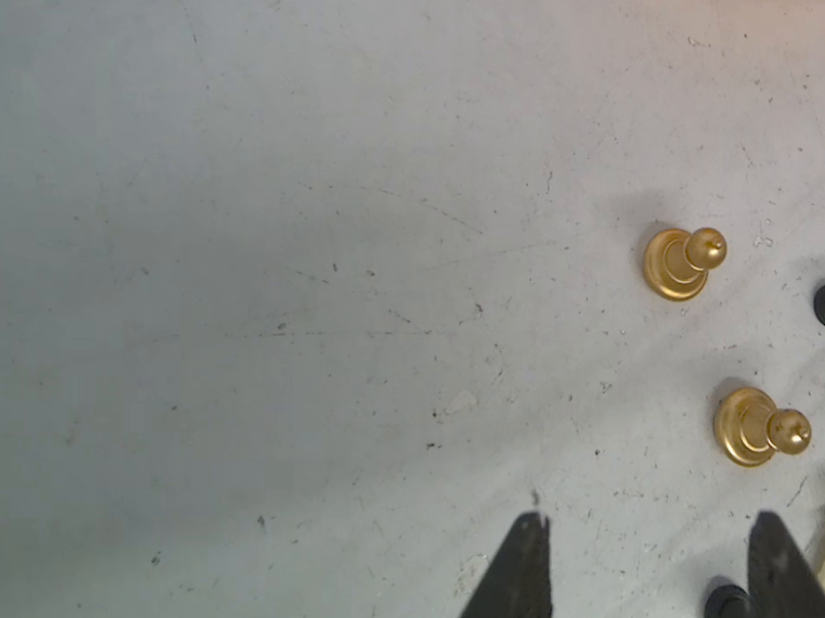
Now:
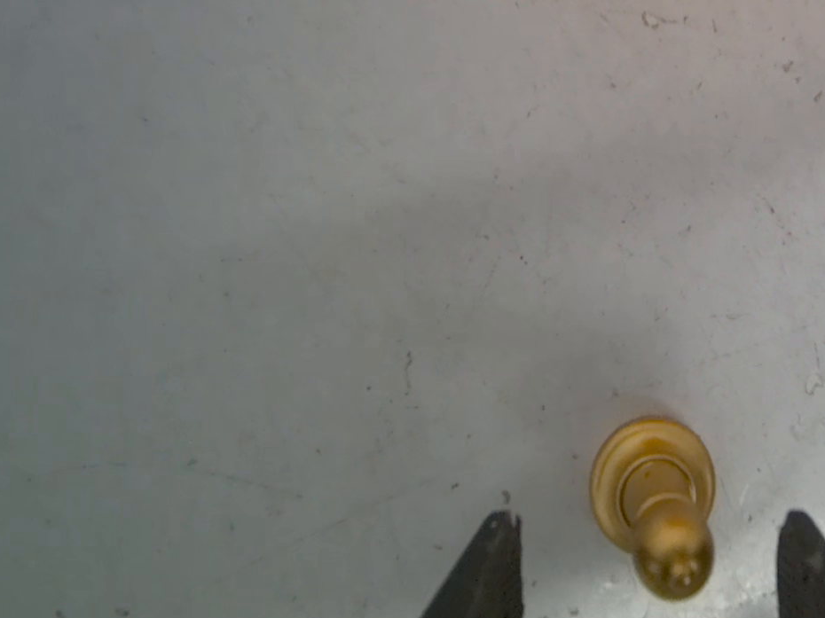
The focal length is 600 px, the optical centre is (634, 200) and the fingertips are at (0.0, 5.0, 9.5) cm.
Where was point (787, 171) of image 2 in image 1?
[753, 132]
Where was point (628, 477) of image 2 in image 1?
[667, 248]
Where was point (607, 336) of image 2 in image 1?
[655, 190]
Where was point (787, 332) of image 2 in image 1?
[746, 212]
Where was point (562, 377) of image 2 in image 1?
[630, 205]
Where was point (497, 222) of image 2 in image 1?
[604, 117]
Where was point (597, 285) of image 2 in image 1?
[652, 163]
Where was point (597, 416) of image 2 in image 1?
[646, 229]
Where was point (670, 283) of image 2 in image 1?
[689, 171]
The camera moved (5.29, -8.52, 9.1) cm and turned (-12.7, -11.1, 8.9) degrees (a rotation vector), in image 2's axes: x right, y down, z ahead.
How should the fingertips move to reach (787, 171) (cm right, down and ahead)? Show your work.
In image 1: (753, 132)
Lens distortion: small
Corrected for the turn = (753, 132) rotated by (12.7, 11.1, -8.9) degrees = (866, -47)
Shift in y = -47 − 171 = -218 px
Pixels from centre = -47 − 200 = -247 px
Depth = (focal length × move down − pixels from centre × move ahead) ÷ shift = (600 × (-8.52) − (-247) × 9.1) ÷ (-218) = (-5112 − (-2247.7)) ÷ (-218) = -2864.3 ÷ (-218) = 13.1 cm
Right of the camera = (x − centre x) × depth ÷ focal length = (787 − 634) × 13.1 ÷ 600 = 3.3 cm
Down from the camera = (y − centre y) × depth ÷ focal length = (171 − 200) × 13.1 ÷ 600 = -0.6 cm
From the fingertips = (right, down, depth) − fingertips = (3.3, -0.6, 13.1) − (0.0, 5.0, 9.5) = (3.3, -5.6, 3.6) cm
If I closed now, would that point be between the fingertips? no
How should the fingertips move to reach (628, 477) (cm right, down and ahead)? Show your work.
In image 1: (667, 248)
Lens distortion: small
Corrected for the turn = (667, 248) rotated by (12.7, 11.1, -8.9) degrees = (784, 99)
Shift in y = 99 − 477 = -378 px
Pixels from centre = 99 − 200 = -101 px
Depth = (focal length × move down − pixels from centre × move ahead) ÷ shift = (600 × (-8.52) − (-101) × 9.1) ÷ (-378) = (-5112 − (-919.1)) ÷ (-378) = -4192.9 ÷ (-378) = 11.1 cm
Right of the camera ≈ -0.1 cm
Down from the camera ≈ 4.8 cm
From the fingertips = (right, down, depth) − fingertips = (-0.1, 4.8, 11.1) − (0.0, 5.0, 9.5) = (-0.1, -0.2, 1.6) cm
If I closed now, would that point be between the fingertips? no
